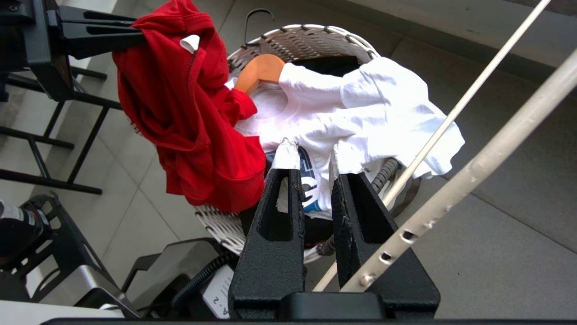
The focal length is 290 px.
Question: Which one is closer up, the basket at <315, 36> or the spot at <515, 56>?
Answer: basket at <315, 36>

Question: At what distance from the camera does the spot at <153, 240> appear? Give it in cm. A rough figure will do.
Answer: 104

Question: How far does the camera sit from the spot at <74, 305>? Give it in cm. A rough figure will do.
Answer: 49

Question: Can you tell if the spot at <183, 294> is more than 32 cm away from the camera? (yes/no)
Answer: yes

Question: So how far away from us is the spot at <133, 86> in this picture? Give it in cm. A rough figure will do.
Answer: 30

